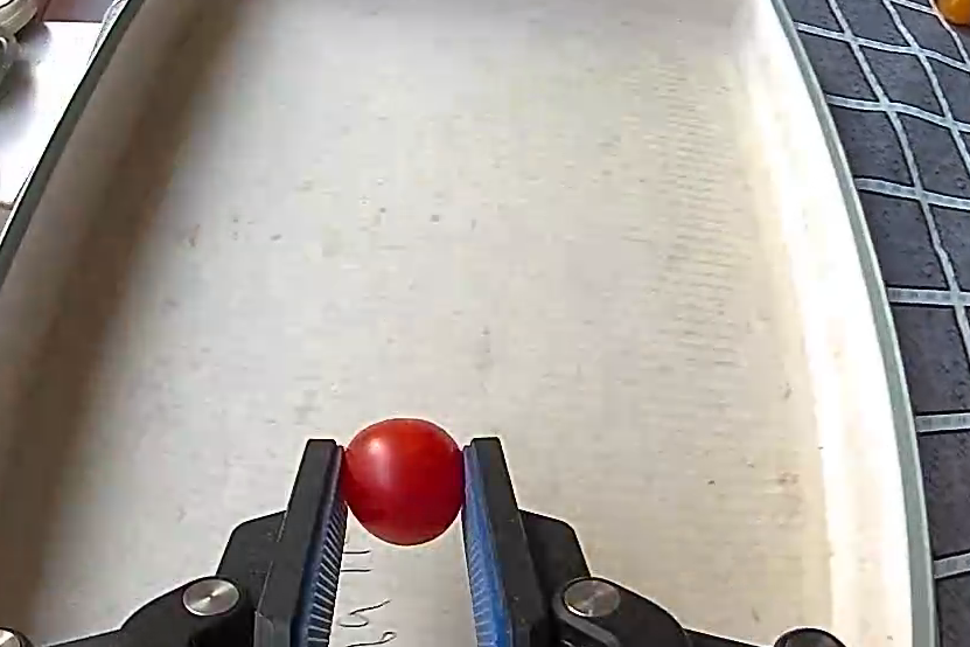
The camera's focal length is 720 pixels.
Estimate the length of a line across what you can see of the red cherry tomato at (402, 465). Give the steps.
Real span ≈ 2.2 cm
Edge pixels: (402, 418), (402, 545)
Span in pixels = 545 - 418 = 127 px
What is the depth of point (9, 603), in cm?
13.4
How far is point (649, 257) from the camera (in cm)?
18.9
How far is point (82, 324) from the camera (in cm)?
17.2
